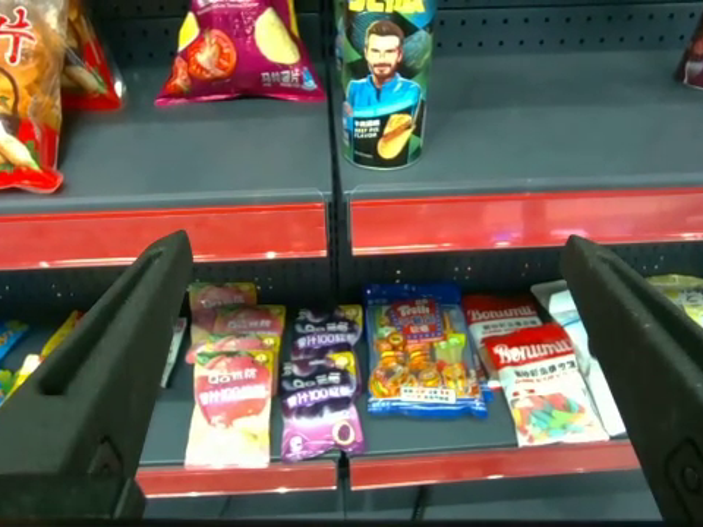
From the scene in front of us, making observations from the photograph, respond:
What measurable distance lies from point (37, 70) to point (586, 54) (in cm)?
58.0

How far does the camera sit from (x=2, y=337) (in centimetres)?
75.9

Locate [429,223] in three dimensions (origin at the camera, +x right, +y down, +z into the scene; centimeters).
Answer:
(5.8, -2.9, 34.8)

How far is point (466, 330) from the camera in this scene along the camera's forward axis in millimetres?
743

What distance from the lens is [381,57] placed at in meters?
0.325

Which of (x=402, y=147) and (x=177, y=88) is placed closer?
(x=402, y=147)

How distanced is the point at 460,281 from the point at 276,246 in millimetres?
548

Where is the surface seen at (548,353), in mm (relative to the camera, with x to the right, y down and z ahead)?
(287, 132, 689)

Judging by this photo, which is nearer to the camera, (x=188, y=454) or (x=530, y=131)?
(x=530, y=131)

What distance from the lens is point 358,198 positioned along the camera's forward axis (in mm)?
344

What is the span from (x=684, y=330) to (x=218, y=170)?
1.110ft

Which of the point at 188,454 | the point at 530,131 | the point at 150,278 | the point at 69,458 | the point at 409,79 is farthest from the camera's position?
the point at 188,454

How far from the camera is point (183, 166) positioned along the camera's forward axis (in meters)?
0.380

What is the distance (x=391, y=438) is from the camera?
63.4 centimetres

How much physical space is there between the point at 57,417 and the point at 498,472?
0.668m

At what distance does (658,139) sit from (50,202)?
0.487m

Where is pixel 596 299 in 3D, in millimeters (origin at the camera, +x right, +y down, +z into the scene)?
(56, 8, 109)

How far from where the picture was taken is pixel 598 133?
41.4cm

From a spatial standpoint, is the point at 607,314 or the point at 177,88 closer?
the point at 607,314

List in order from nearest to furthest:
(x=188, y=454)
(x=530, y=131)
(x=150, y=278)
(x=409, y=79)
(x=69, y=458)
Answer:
(x=69, y=458)
(x=150, y=278)
(x=409, y=79)
(x=530, y=131)
(x=188, y=454)

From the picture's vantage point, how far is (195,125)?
44.6 centimetres

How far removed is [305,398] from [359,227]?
1.278 ft

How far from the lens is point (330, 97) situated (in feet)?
1.561
